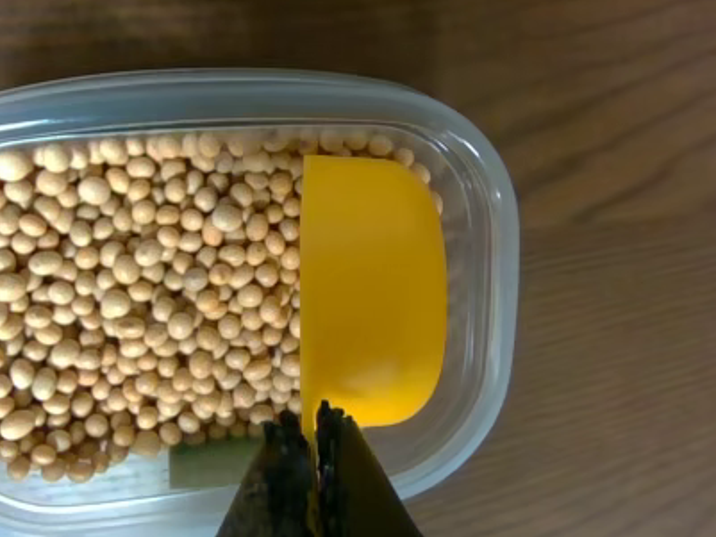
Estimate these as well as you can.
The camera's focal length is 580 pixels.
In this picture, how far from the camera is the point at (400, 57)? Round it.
0.21m
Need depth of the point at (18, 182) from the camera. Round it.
0.13m
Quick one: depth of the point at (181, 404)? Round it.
0.17m
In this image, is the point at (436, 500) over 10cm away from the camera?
yep
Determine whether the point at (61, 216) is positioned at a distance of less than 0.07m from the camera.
nope
